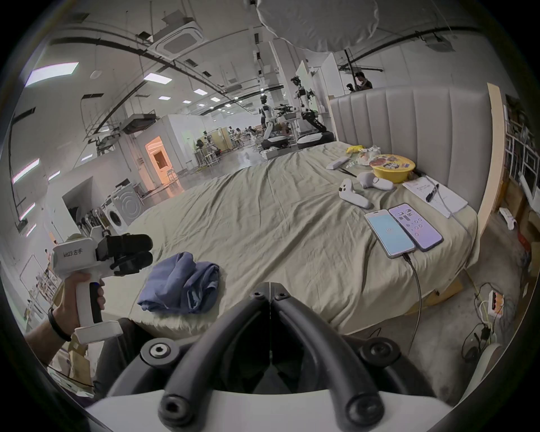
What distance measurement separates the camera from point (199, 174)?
4.990 meters

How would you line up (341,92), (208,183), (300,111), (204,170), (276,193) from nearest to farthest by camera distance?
(276,193) → (208,183) → (341,92) → (300,111) → (204,170)

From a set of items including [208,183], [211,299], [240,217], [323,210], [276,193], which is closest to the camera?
[211,299]

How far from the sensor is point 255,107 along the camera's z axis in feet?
20.426

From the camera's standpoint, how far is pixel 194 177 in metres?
4.925

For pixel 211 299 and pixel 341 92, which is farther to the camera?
pixel 341 92

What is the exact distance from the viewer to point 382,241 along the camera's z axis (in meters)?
0.289

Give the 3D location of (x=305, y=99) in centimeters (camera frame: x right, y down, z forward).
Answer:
(61.1, -198.8, 222.2)

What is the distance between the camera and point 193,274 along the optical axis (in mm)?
327

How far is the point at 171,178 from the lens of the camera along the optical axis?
20.571ft

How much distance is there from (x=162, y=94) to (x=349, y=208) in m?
8.643

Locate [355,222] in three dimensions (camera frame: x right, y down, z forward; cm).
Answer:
(22.0, 1.5, 37.2)

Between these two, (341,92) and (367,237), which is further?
(341,92)

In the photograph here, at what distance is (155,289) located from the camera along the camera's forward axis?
0.930 ft

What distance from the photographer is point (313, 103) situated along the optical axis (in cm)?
246.0

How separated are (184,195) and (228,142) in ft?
21.366

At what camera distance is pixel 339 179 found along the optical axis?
577 millimetres

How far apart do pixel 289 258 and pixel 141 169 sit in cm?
848.7

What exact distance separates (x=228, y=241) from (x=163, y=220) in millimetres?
621

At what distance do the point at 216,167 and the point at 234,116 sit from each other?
3359 millimetres

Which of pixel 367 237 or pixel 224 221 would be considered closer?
pixel 367 237

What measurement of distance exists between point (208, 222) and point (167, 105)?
835.2 centimetres

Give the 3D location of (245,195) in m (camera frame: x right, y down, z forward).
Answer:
(-0.114, -0.095, 0.720)
